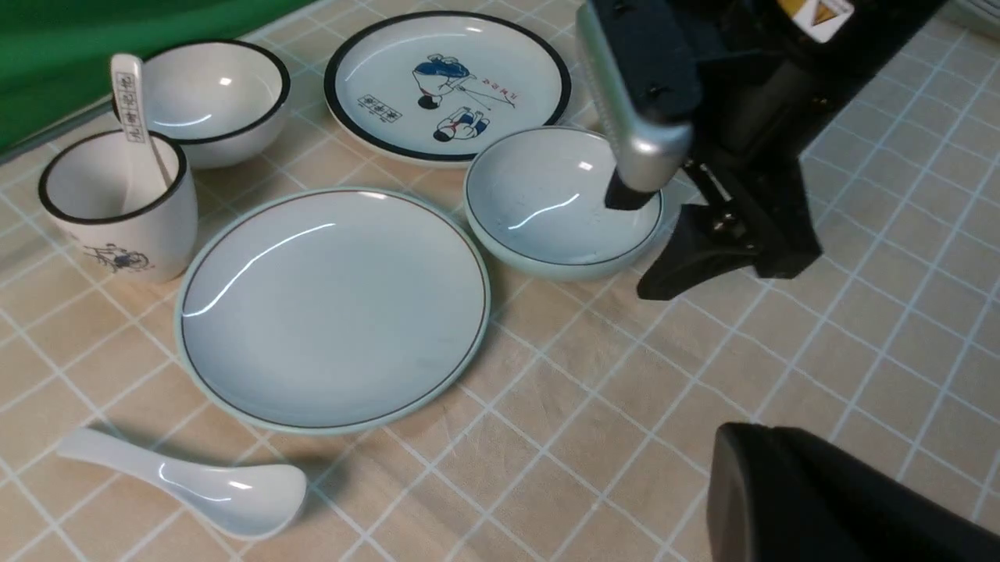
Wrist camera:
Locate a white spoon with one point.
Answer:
(196, 489)
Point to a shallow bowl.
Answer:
(547, 203)
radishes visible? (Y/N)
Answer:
N
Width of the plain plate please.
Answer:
180 mm
